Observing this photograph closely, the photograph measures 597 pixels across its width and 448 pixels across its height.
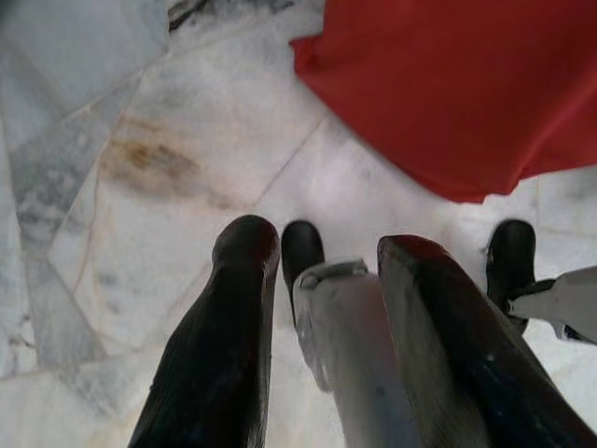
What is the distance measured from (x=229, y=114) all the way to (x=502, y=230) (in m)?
0.48

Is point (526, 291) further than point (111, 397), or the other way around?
point (111, 397)

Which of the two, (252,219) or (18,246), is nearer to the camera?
(252,219)

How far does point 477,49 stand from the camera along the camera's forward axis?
1.030 feet

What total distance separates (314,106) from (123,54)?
0.32 meters

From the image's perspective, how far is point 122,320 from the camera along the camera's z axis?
63.3cm

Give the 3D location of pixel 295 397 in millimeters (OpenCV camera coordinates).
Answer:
(-9, 293, 636)

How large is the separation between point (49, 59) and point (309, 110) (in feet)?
1.40

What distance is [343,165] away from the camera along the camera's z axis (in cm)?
61.2

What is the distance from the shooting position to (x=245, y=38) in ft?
1.97

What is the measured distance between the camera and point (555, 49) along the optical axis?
0.27 metres

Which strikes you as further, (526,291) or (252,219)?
(526,291)

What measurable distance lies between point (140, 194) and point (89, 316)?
0.23 m

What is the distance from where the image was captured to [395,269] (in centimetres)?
8.9

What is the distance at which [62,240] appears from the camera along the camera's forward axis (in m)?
0.62

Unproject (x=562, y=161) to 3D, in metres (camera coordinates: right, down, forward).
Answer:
(0.264, -0.063, 0.377)

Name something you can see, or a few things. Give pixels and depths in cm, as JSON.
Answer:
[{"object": "pillow", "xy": [448, 84], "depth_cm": 36.7}]

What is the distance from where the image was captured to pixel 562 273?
2.018 feet
